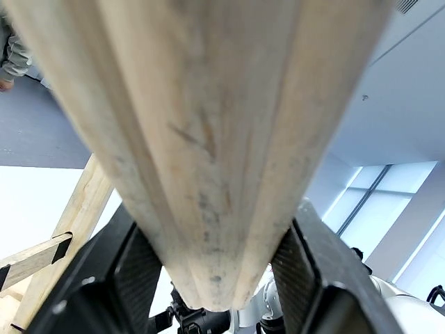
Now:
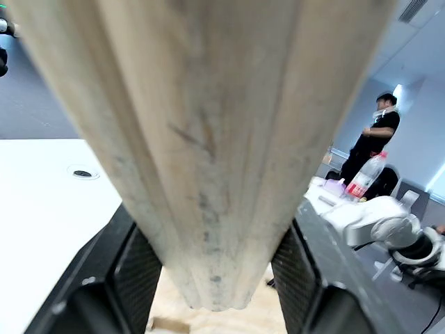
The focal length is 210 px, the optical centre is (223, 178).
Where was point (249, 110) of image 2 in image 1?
moved
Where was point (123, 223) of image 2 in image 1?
on the gripper
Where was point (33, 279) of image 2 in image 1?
out of view
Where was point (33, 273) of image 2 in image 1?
out of view
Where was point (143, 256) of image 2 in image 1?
on the gripper
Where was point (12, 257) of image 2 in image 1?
out of view
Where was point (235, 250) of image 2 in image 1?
moved
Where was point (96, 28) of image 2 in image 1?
on the gripper
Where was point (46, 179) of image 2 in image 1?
out of view
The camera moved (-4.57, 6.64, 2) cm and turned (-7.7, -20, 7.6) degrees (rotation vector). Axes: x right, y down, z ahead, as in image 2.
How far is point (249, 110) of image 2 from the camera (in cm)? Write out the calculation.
Same point in image 1: it moved, so can't triangulate
Depth by eye: about 3.8 cm
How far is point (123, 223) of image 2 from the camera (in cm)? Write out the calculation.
Same point in image 1: it moves with the camera, so can't triangulate
Depth by eye: about 6.2 cm
